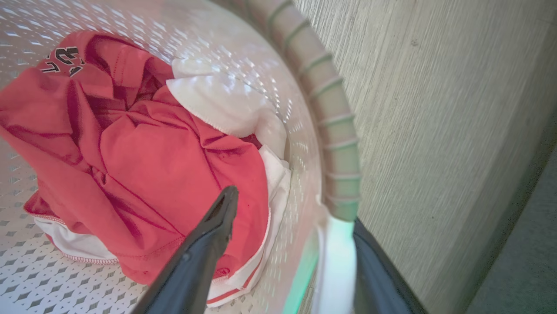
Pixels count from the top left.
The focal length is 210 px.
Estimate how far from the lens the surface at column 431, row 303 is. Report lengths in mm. 238 millimetres.
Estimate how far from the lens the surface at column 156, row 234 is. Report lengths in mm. 169 millimetres.
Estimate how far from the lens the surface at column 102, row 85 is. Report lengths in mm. 170 millimetres.
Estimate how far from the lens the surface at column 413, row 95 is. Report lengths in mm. 216 millimetres.
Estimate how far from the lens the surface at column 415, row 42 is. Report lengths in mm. 210 millimetres.
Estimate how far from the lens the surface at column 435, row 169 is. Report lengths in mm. 221 millimetres.
